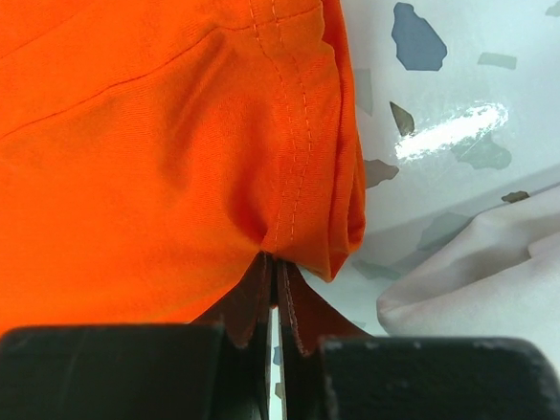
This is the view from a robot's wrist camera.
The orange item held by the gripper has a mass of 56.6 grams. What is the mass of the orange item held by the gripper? The orange item has a mass of 56.6 grams.
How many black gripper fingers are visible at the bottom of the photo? Two.
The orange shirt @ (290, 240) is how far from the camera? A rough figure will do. 13 centimeters
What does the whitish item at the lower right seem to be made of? Fabric.
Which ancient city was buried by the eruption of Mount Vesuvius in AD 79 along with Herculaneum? Pompeii was buried by that eruption along with Herculaneum.
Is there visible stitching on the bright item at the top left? Yes, there is.
